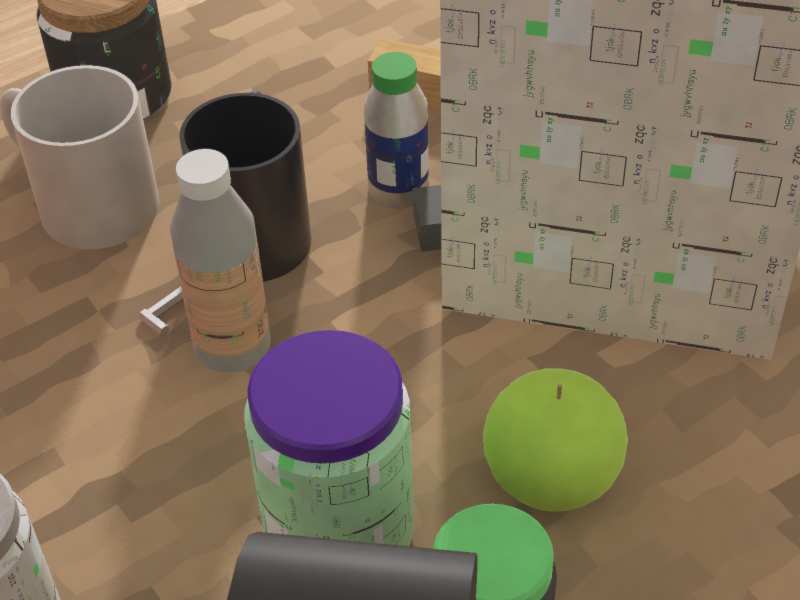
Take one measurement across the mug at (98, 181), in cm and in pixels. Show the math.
Actual size ≈ 12.6 cm
Edge pixels: (56, 70), (122, 242)
Apparent size = √((122 − 56)² + (242 − 70)²) = 184 px
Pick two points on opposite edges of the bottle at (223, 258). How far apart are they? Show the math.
Actual size ≈ 5.0 cm
Edge pixels: (177, 268), (258, 252)
Apparent size = √((258 − 177)² + (268 − 252)²) = 83 px
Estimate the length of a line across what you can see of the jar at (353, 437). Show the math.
Actual size ≈ 8.3 cm
Edge pixels: (248, 441), (410, 436)
Apparent size = √((410 − 248)² + (441 − 436)²) = 162 px
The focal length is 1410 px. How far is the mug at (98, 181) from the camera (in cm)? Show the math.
Depth = focal length × actual size / apparent size = 1410 × 12.6 / 184 = 96.6 cm
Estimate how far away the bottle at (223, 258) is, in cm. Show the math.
Depth = focal length × actual size / apparent size = 1410 × 5.0 / 83 = 84.9 cm
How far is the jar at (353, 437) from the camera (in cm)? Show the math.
Depth = focal length × actual size / apparent size = 1410 × 8.3 / 162 = 72.2 cm
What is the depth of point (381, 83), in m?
0.93
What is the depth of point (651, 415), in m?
0.87
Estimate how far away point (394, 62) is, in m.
0.94
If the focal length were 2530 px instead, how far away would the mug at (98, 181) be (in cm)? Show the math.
Depth = focal length × actual size / apparent size = 2530 × 12.6 / 184 = 173.2 cm
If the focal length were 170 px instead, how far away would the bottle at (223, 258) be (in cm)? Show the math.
Depth = focal length × actual size / apparent size = 170 × 5.0 / 83 = 10.2 cm
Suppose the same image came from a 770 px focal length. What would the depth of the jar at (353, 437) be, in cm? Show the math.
Depth = focal length × actual size / apparent size = 770 × 8.3 / 162 = 39.5 cm
